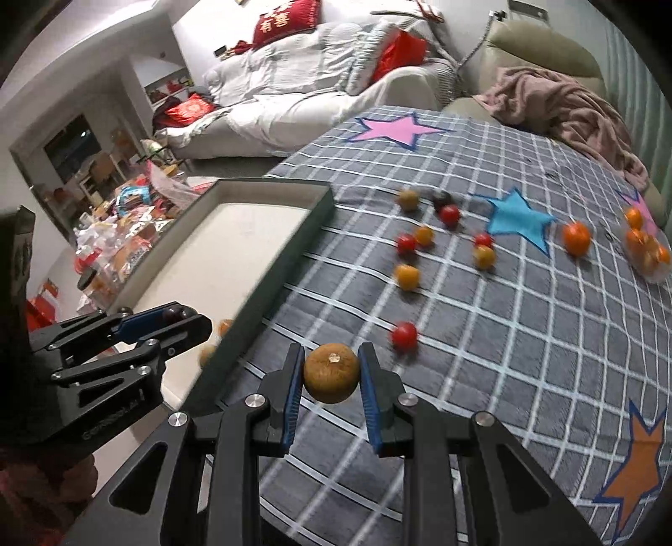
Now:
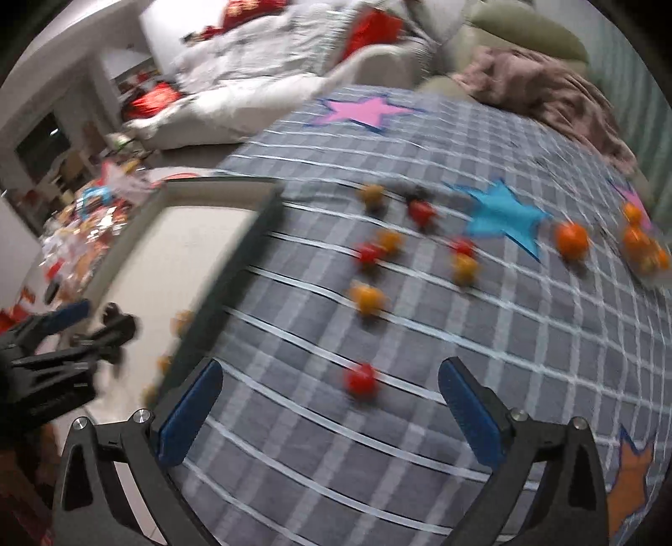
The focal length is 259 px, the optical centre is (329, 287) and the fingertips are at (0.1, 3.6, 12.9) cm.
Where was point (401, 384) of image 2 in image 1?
[437, 344]
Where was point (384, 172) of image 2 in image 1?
[415, 182]
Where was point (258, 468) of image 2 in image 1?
[311, 420]
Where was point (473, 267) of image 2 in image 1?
[491, 257]
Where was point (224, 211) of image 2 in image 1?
[278, 208]
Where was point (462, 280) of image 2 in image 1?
[482, 267]
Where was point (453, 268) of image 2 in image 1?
[474, 258]
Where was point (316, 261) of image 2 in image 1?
[362, 248]
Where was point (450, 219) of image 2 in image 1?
[471, 220]
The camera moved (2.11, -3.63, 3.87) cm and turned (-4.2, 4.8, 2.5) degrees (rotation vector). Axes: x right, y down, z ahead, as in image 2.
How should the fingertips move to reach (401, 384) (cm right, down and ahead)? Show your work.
Match in image 1: (437, 344)
Lens distortion: small
Without the rotation = (437, 344) rotated by (4.2, -4.8, -2.5) degrees = (413, 319)
Disparity in y = 319 − 384 = -65 px
Pixels from centre = 319 − 287 = 32 px
Depth = (focal length × move down − pixels from centre × move ahead) / disparity = (259 × (-3.63) − 32 × 3.87) / (-65) = (-940.17 − 123.84) / (-65) = -1064.01 / (-65) = 16.4 cm
Right of the camera ≈ 4.9 cm
Down from the camera ≈ 6.7 cm
From the fingertips = (right, down, depth) − fingertips = (4.9, 6.7, 16.4) − (0.1, 3.6, 12.9) = (4.8, 3.1, 3.5) cm
Would closing now pinch that exact spot? no
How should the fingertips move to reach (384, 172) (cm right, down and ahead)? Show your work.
Match in image 1: (415, 182)
Lens distortion: too large to triangulate
Estimated depth ≈ 27.4 cm
Right of the camera ≈ 6.3 cm
Down from the camera ≈ -13.3 cm
From the fingertips = (right, down, depth) − fingertips = (6.3, -13.3, 27.4) − (0.1, 3.6, 12.9) = (6.2, -16.9, 14.5) cm
Would closing now pinch that exact spot? no
